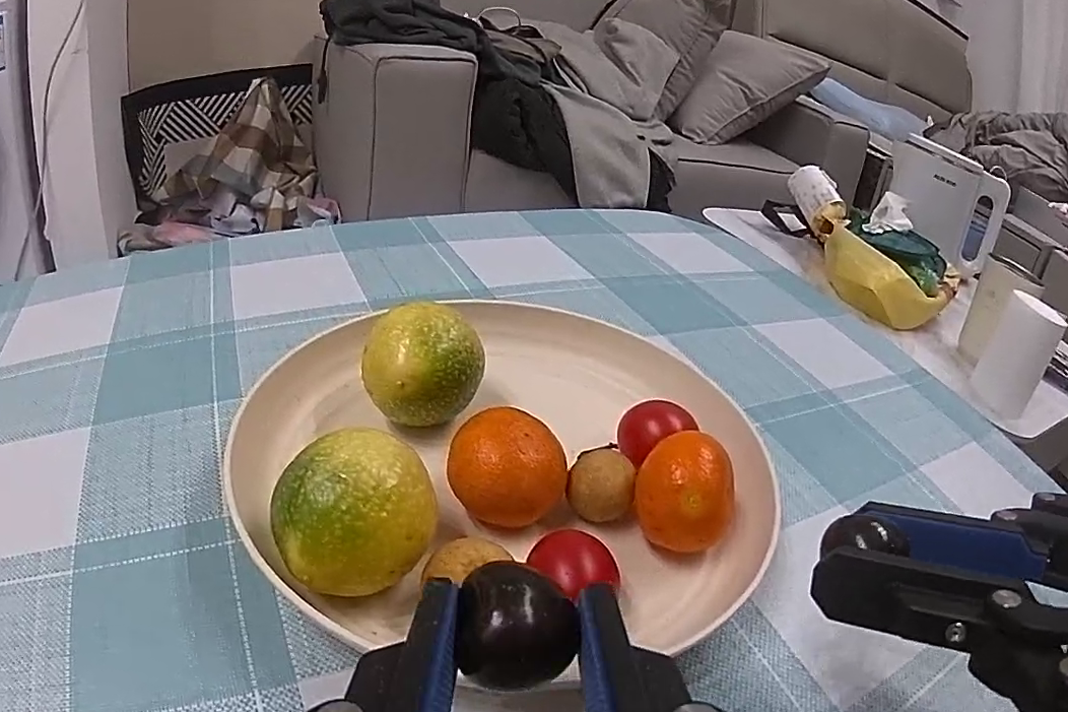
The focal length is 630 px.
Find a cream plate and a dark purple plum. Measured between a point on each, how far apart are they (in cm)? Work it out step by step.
Cream plate: at (698, 380), depth: about 26.3 cm
Dark purple plum: at (518, 626), depth: about 10.9 cm
Offset across the image: about 9.8 cm
Depth offset = 26.3 - 10.9 = 15.4 cm
Distance = sqrt(offset across the image^2 + depth offset^2) = sqrt(9.8^2 + 15.4^2) = 18.3 cm
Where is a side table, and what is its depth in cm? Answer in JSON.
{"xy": [945, 352], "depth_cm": 60.6}
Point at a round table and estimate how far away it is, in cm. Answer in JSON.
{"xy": [28, 512], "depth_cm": 18.9}
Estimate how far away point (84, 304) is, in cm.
31.2
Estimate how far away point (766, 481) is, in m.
0.216
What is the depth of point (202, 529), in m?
0.200
